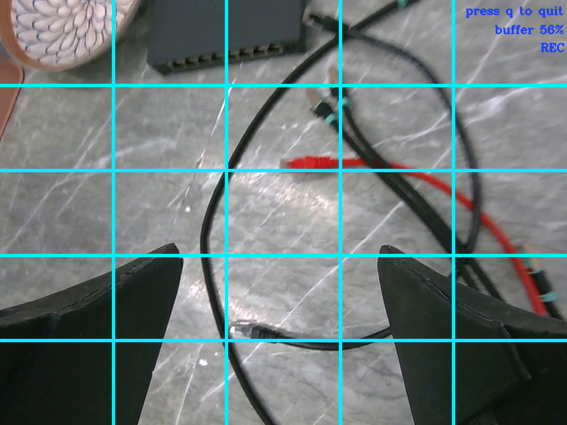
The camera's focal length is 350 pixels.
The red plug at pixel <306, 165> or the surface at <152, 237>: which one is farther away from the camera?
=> surface at <152, 237>
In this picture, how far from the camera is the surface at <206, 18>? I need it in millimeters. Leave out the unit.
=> 335
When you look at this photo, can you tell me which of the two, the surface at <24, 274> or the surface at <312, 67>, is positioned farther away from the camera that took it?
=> surface at <24, 274>
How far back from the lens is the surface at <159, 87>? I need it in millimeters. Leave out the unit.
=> 369
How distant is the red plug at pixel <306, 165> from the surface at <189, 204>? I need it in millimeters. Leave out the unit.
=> 125
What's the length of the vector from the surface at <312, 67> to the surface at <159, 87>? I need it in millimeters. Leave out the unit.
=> 166
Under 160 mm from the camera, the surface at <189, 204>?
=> No
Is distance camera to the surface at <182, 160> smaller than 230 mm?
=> No
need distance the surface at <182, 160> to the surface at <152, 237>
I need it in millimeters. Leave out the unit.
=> 82
